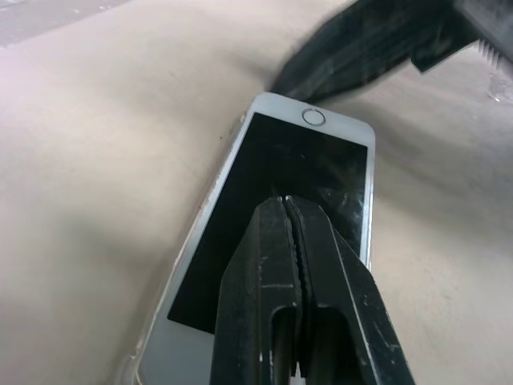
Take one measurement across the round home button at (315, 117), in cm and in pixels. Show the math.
Real span ≈ 1.0 cm
Edge pixels: (302, 111), (324, 122)
Span in pixels = √((324 - 302)² + (122 - 111)²) = 25 px
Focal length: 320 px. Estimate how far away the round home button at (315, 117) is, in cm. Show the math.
Distance = focal length × real span / span in pixels = 320 × 1.0 / 25 = 12.8 cm
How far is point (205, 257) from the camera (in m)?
0.094
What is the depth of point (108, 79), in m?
0.151
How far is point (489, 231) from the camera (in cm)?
12.9
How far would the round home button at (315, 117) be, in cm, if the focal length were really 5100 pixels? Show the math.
Distance = focal length × real span / span in pixels = 5100 × 1.0 / 25 = 204.0 cm
